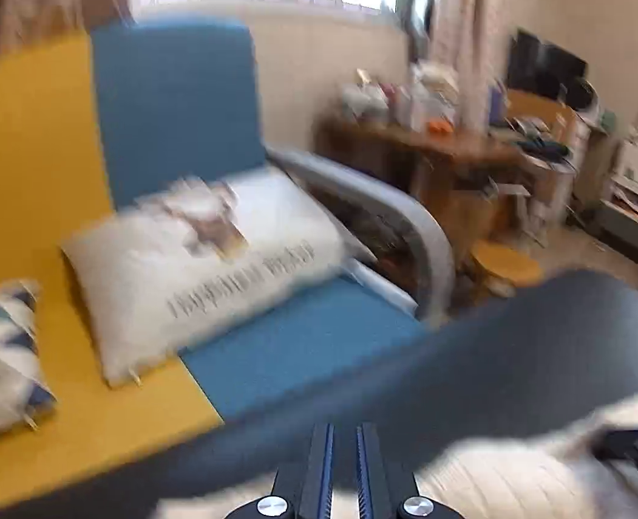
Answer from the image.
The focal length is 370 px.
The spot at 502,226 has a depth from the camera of 1.292 metres.
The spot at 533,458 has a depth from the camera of 0.193 metres.
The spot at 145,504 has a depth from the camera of 0.178 metres.
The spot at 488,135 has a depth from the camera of 1.369 metres.
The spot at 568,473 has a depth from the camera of 0.178 metres.
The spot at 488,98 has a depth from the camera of 1.361 metres.
